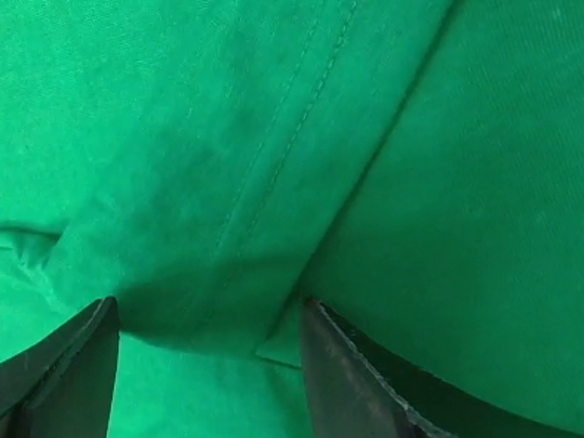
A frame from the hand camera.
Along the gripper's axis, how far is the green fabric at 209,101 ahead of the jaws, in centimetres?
It's 3.4 centimetres.

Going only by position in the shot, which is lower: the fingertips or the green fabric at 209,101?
In the shot, the fingertips appear lower than the green fabric at 209,101.

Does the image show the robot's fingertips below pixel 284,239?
Yes.

